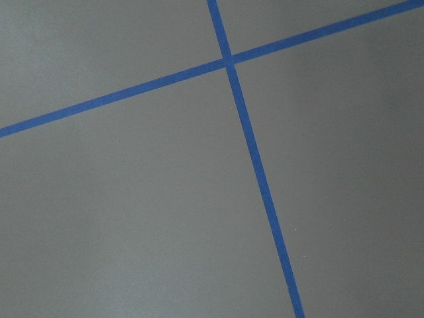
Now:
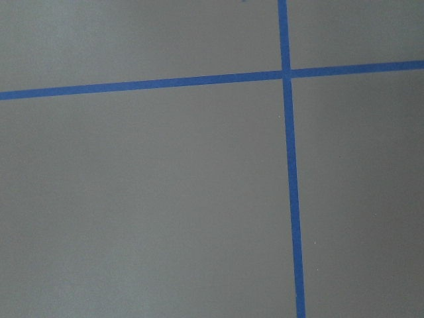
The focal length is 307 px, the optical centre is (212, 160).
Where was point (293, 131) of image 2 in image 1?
[249, 120]
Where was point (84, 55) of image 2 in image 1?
[19, 89]
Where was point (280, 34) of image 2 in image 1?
[213, 20]
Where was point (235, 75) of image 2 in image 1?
[176, 75]
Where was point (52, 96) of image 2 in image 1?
out of view
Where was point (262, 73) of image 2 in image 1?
[203, 65]
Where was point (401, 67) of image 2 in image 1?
[348, 25]
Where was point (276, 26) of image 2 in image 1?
[207, 13]
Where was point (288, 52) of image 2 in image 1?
[225, 37]
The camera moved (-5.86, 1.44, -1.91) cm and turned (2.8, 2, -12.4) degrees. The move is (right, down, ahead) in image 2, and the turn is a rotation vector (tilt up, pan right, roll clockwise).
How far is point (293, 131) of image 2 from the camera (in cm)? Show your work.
Match in image 1: (249, 120)
Lens distortion: small
Without the rotation = (249, 120) rotated by (-2.8, -2, 12.4) degrees = (244, 143)
Disparity in x = 244 - 293 = -49 px
Pixels from centre = 244 - 212 = 32 px
Depth = (focal length * move right - pixels from centre * move ahead) / disparity = (307 * (-5.86) - 32 * (-1.91)) / (-49) = (-1799.02 - (-61.12)) / (-49) = -1737.9 / (-49) = 35.5 cm
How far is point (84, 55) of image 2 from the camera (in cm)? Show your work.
Match in image 1: (19, 89)
Lens distortion: small
Without the rotation = (19, 89) rotated by (-2.8, -2, 12.4) degrees = (25, 62)
Disparity in x = 25 - 84 = -59 px
Pixels from centre = 25 - 212 = -187 px
Depth = (focal length * move right - pixels from centre * move ahead) / disparity = (307 * (-5.86) - (-187) * (-1.91)) / (-59) = (-1799.02 - 357.17) / (-59) = -2156.19 / (-59) = 36.5 cm
